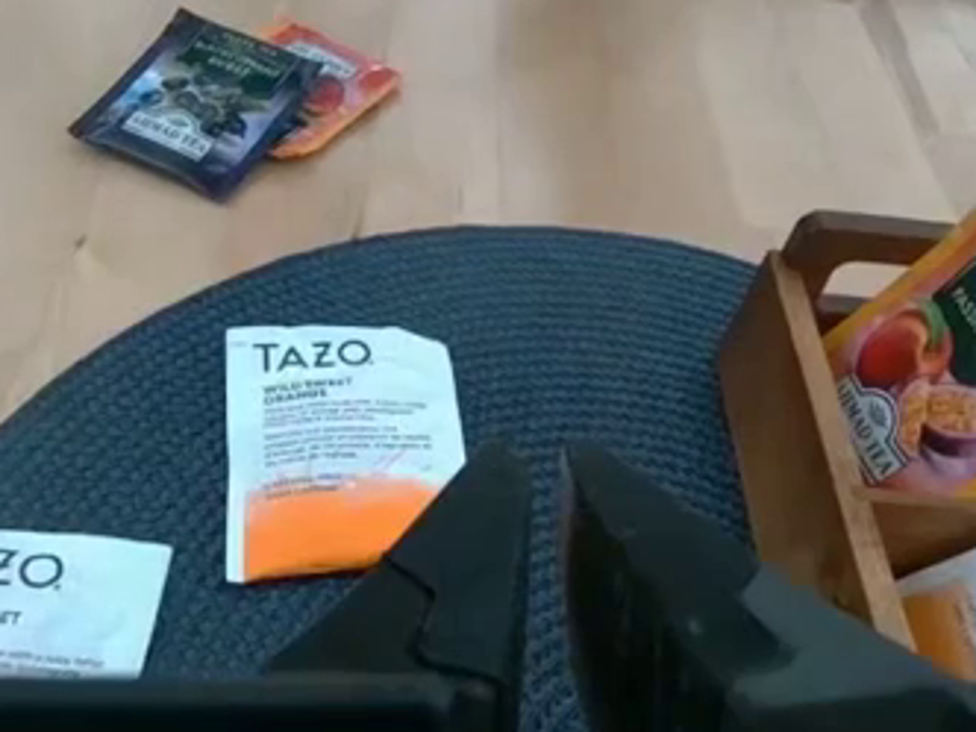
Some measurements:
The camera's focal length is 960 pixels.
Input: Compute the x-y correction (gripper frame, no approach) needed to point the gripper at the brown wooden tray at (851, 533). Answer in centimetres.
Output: Right by 8.0 centimetres, down by 6.4 centimetres.
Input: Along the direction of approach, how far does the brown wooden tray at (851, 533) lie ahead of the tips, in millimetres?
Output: About 93 millimetres.
